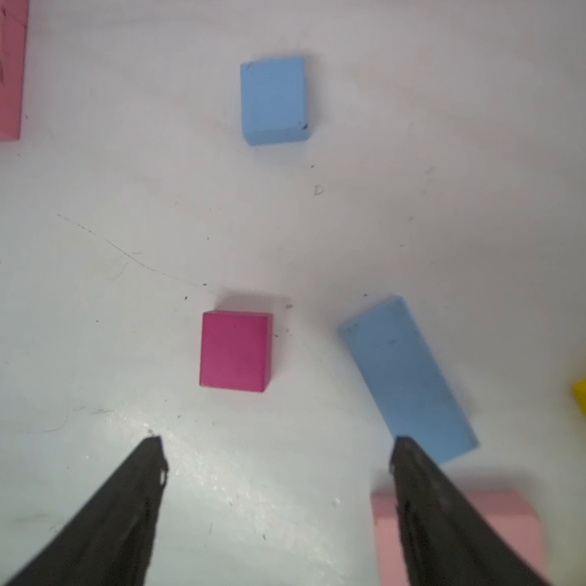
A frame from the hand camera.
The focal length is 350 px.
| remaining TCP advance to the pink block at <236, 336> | 5.3 centimetres |
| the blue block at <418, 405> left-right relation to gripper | right |
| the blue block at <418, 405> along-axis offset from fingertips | 3.6 centimetres |
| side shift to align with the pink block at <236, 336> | 1.7 centimetres left |
